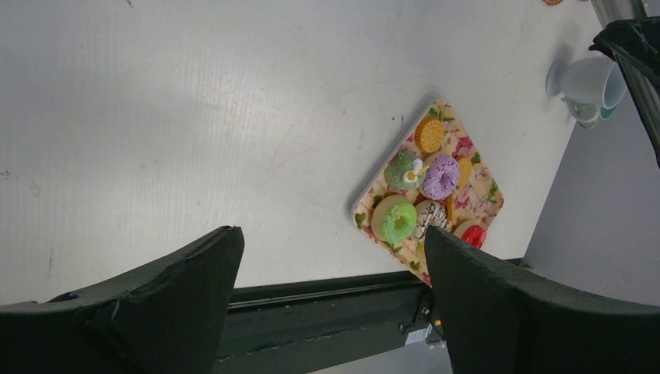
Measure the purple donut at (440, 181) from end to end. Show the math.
Actual span ~ 6.3 cm
Edges: (433, 199), (450, 157)
Span in the image = sqrt((450 - 433)**2 + (199 - 157)**2) = 45 px
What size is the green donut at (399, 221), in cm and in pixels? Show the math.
Actual span ~ 6.3 cm
Edges: (390, 243), (408, 201)
Span in the image = sqrt((408 - 390)**2 + (243 - 201)**2) = 46 px
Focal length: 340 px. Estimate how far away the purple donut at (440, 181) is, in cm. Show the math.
Depth = focal length * actual span / span in the image = 340 * 6.3 / 45 = 47.6 cm
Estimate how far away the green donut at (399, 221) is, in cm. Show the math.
Depth = focal length * actual span / span in the image = 340 * 6.3 / 46 = 46.6 cm
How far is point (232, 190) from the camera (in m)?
0.361
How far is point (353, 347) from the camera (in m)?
0.556
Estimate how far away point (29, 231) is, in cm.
28.0
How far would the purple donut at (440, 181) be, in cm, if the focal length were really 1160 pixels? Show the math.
Depth = focal length * actual span / span in the image = 1160 * 6.3 / 45 = 162.4 cm
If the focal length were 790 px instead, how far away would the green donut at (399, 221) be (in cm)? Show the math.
Depth = focal length * actual span / span in the image = 790 * 6.3 / 46 = 108.2 cm
